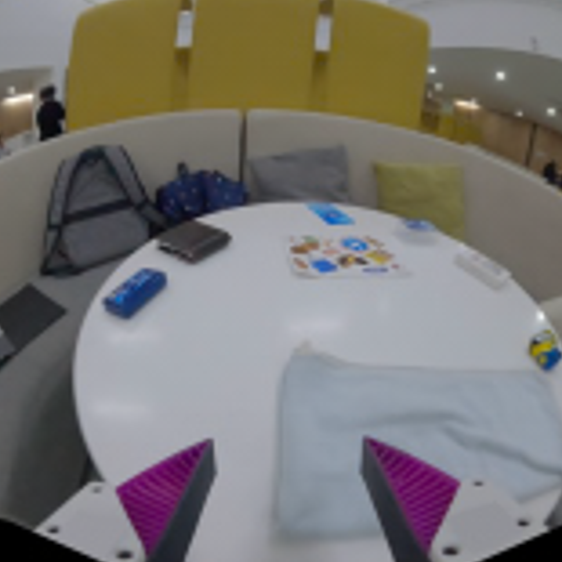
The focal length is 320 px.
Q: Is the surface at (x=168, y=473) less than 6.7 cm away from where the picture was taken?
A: No.
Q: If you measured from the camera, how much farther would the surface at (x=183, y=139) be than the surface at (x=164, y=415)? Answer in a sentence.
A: The surface at (x=183, y=139) is farther by 91.0 cm.
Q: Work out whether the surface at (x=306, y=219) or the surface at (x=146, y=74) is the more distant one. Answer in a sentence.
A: The surface at (x=146, y=74) lies farther out.
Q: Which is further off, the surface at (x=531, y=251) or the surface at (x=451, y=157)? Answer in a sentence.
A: The surface at (x=451, y=157) is further away.
